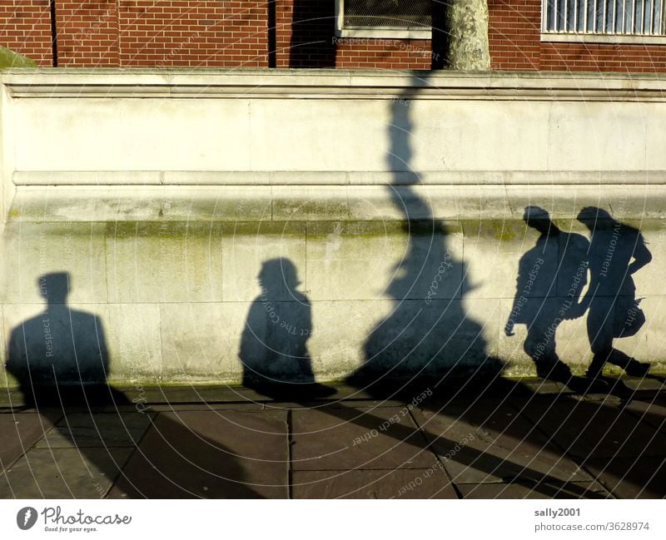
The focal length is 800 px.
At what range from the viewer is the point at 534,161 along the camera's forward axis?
8.34 metres

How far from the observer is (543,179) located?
8.30 metres

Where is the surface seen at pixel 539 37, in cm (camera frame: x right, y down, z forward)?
(324, -366, 1264)

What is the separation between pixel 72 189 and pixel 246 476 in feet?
12.4

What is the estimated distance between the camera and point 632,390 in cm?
775

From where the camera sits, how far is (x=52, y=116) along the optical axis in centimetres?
792

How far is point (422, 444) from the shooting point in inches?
247

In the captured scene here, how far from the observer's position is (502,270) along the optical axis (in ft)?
26.6

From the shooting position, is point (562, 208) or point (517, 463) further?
point (562, 208)

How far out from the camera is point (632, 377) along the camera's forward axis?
8.20m

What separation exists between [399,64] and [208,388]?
659cm

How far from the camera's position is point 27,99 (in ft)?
25.9

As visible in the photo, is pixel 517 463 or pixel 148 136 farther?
pixel 148 136

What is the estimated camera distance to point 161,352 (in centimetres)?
786

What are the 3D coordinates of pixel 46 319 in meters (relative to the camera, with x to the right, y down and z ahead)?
(-2.77, 0.48, 7.75)

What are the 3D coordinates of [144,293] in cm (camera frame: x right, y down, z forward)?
(-183, 23, 779)

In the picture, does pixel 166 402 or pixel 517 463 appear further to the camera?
pixel 166 402

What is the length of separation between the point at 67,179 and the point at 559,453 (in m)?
5.24

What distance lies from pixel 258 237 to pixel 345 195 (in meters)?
1.01

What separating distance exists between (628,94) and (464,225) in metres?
2.20

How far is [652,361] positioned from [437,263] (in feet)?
8.25
